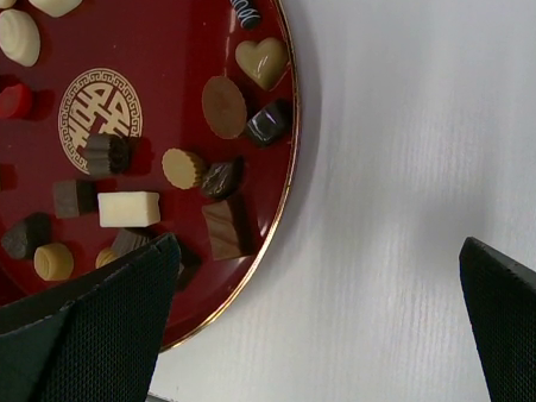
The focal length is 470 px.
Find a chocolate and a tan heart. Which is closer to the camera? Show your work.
Chocolate: at (27, 234), depth ≈ 30.9 cm
Tan heart: at (262, 61), depth ≈ 25.1 cm
Compare the depths: 25.1 < 30.9
Closer to the camera: tan heart
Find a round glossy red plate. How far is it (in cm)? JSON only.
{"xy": [153, 29], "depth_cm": 28.5}
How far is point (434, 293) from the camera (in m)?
0.240
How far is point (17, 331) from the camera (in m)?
0.075
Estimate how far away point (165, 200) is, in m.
0.286
